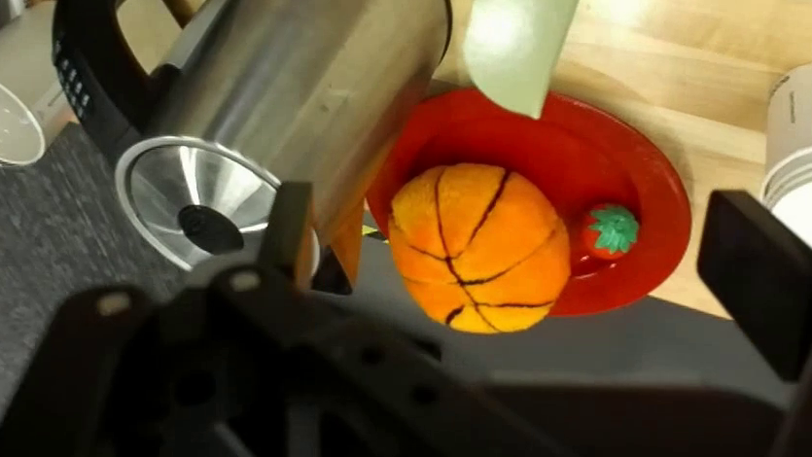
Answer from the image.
<question>Tell me how wide the orange pumpkin seen at (x=480, y=251) is. Give it in centimetres.</question>
<answer>I'd put it at 13.7 cm.</answer>
<question>From where this photo was taken, how far away is the orange pumpkin seen at (x=480, y=251)? Give it in centimetres.</question>
<answer>Approximately 52.0 cm.</answer>
<question>Looking at this photo, what's the depth of the red plate seen at (x=630, y=168)? Give it in centimetres.</question>
<answer>It's 52.6 cm away.</answer>
